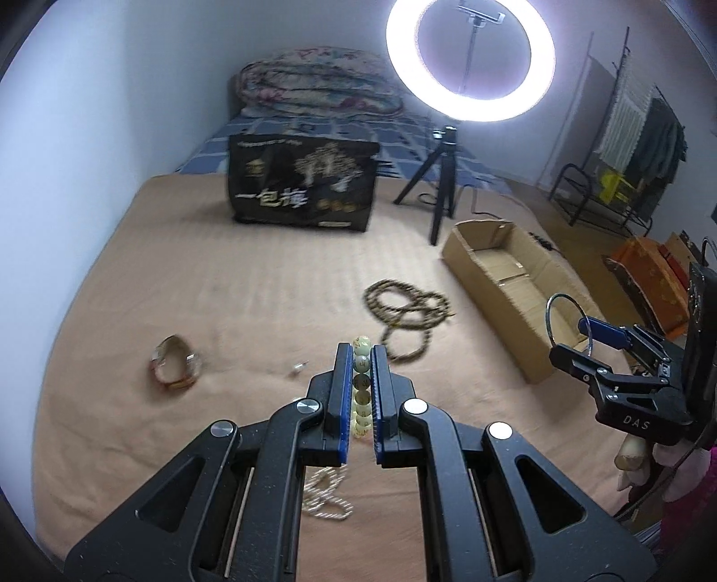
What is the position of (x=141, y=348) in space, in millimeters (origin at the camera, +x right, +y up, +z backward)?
(-259, -79, -245)

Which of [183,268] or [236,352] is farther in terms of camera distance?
[183,268]

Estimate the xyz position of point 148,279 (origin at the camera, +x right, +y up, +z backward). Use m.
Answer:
(-0.304, 0.005, -0.312)

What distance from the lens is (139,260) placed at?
13.04 inches

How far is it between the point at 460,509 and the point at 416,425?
0.102 ft

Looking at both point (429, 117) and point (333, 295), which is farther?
point (429, 117)

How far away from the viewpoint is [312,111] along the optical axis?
96.9 centimetres

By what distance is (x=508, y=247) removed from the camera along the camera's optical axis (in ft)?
1.55

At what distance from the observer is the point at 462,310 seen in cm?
36.8

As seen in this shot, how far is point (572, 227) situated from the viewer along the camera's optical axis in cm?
148.4

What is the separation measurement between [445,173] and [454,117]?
99 mm

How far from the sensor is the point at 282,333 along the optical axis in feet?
0.99

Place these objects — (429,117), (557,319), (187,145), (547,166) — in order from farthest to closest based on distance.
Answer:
(547,166) → (429,117) → (187,145) → (557,319)

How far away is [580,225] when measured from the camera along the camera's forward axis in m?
1.56

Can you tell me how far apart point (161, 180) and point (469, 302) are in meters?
0.66

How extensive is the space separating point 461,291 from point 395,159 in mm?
531

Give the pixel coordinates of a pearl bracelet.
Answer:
(361, 390)

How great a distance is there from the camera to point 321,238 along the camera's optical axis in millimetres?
427
